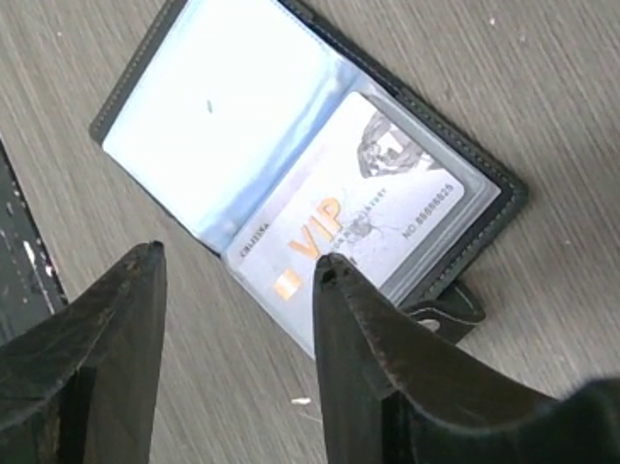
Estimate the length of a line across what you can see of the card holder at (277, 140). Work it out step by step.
True size ≈ 17.2 cm
Edge pixels: (143, 40), (479, 319)
Apparent size = √((479 - 143)² + (319 - 40)²) = 437 px
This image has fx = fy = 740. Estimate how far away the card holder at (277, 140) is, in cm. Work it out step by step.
Distance from the camera = focal length × true size / apparent size = 740 × 17.2 / 437 = 29.1 cm
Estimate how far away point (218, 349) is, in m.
0.32
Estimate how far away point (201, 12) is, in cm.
28.9
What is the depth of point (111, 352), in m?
0.09
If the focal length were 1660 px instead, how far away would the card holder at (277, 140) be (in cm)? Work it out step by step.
Distance from the camera = focal length × true size / apparent size = 1660 × 17.2 / 437 = 65.3 cm
